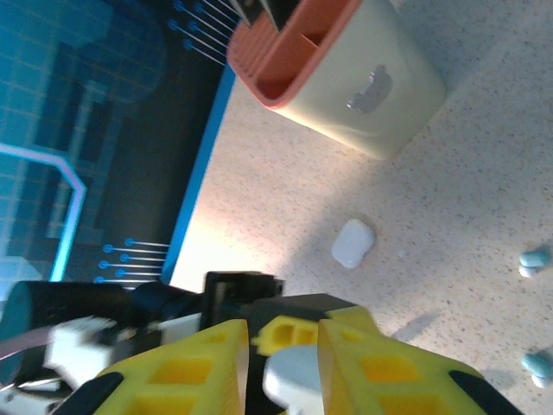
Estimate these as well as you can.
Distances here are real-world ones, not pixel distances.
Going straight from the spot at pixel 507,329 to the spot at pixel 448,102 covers 0.250 m.
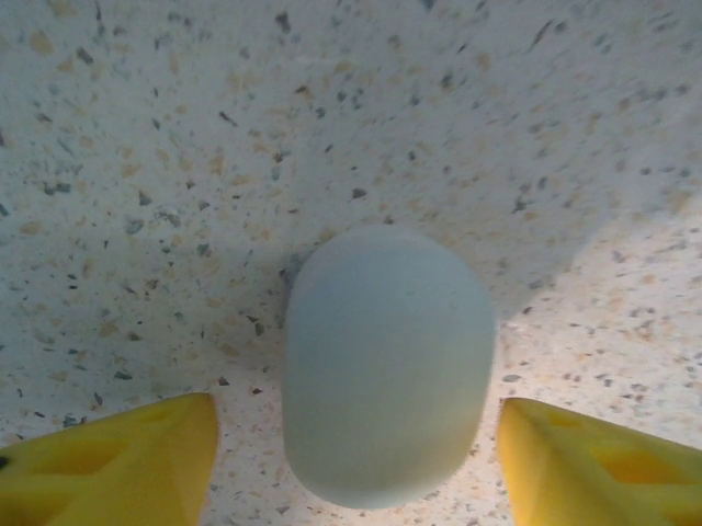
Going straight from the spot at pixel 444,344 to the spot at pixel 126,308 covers 0.069 m.
